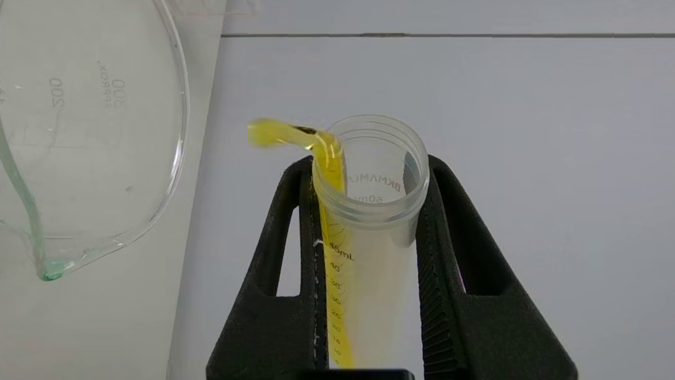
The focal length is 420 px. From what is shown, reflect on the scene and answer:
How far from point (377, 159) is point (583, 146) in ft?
1.009

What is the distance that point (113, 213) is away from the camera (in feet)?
0.882

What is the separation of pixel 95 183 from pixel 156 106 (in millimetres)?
91

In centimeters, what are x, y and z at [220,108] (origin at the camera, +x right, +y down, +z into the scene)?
(-12.2, -8.5, 42.8)

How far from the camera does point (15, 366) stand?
199 millimetres

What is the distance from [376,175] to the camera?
0.165 m

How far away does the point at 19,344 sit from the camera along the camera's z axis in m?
0.200

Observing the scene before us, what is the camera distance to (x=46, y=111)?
211 millimetres

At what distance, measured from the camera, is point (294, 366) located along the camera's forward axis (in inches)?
3.59

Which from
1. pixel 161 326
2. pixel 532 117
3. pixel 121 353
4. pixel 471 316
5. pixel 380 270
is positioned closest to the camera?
pixel 471 316

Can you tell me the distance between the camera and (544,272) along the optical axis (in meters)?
0.360

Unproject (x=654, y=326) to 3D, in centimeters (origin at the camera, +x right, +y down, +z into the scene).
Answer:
(26.0, 11.2, 34.1)

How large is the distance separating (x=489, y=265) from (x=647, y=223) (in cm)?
33.3

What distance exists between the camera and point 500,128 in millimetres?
396

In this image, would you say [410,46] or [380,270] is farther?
[410,46]

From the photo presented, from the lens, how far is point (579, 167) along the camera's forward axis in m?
0.380

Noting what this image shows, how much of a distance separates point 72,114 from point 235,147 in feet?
0.631

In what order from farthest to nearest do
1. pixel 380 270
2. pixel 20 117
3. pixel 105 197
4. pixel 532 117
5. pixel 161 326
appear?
pixel 532 117 → pixel 161 326 → pixel 105 197 → pixel 20 117 → pixel 380 270

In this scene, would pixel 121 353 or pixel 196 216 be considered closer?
pixel 121 353

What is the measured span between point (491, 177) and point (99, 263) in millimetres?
324

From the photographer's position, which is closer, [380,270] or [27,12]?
[380,270]

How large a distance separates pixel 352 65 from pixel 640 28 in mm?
285

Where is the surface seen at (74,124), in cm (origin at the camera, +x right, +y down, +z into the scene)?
(-15.0, -3.7, 23.2)
